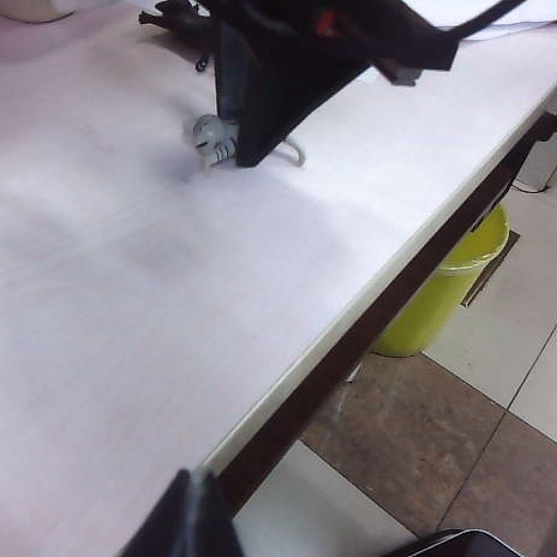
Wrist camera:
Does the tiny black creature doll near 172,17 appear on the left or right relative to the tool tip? left
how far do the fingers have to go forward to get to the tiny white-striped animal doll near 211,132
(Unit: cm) 18.2
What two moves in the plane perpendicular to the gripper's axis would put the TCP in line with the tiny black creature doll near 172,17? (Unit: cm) 3.9 to the left, 5.4 up
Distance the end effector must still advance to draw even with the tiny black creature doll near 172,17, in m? 0.282
